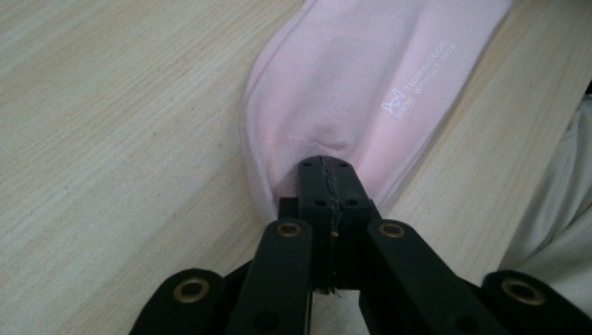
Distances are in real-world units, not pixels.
What is the direct line distance between the point at 522,187 and the point at 111,204? Roughly is fine. Say it as you would aloud. one hundred sixty-five millimetres
Figure out whether the point at 59,313 or the point at 106,23 is nearer the camera. the point at 59,313
How far does the camera sit from the point at 111,204? Roughly is fine. Say it as you would aloud. one hundred five millimetres
distance camera the point at 522,187
Roughly is fine. Say it as you would aloud. one hundred thirty-one millimetres
The point at 159,246: more than 60 millimetres from the lens or not? Yes or no? yes
The point at 461,268 closer than 60 millimetres to the lens? Yes or no? no
What depth would a depth sensor at the camera report for the point at 246,161? Roughly is fine. Say it as you would aloud. one hundred ten millimetres
